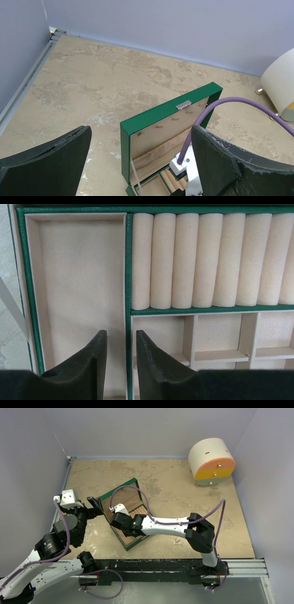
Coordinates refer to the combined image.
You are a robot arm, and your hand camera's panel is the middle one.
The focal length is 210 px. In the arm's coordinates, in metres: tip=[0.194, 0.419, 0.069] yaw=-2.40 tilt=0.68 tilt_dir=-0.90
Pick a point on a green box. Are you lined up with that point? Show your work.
Green box: pixel (128, 266)
Where the gripper would land if it went straight down: (121, 334)
Gap right in the picture ≈ 0.004 m
Gap up in the picture ≈ 0.048 m
Picture right, in the arm's axes = (cos(yaw), sin(yaw)) = (cos(-2.40), sin(-2.40)) = (-0.737, -0.675)
Picture up, in the arm's axes = (-sin(yaw), cos(yaw)) = (0.675, -0.737)
Move = gap right × picture right + gap up × picture up = 0.004 × (-0.737, -0.675) + 0.048 × (0.675, -0.737) = (0.029, -0.038) m
Goal = tip + move = (0.194, 0.419) + (0.029, -0.038) = (0.223, 0.381) m
Length of the move = √(0.029² + (-0.038)²) = 0.048 m
Lined up (within 0.02 m)? 0.048 ≥ 0.02, so no
